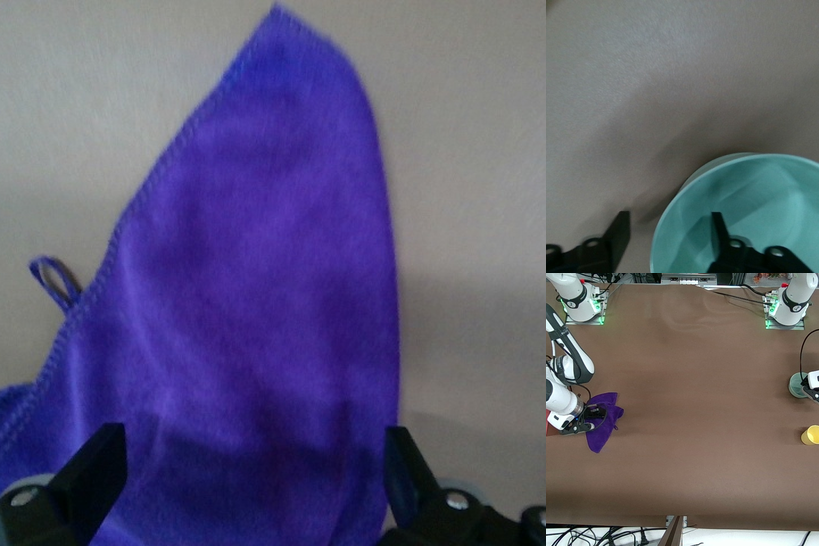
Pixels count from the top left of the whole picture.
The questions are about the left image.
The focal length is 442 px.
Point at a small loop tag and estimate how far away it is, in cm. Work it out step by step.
Location: (55, 281)
Endpoints: (38, 257), (75, 301)
Size in pixels = sqrt((75 - 38)^2 + (301 - 257)^2) = 57 px
Real size ≈ 2.2 cm
Depth = focal length * real size / size in pixels = 442 * 2.2 / 57 = 17.1 cm
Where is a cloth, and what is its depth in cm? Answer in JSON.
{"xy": [251, 341], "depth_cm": 16.1}
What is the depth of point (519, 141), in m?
0.149
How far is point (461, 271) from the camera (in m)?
0.157
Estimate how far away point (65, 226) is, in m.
0.167
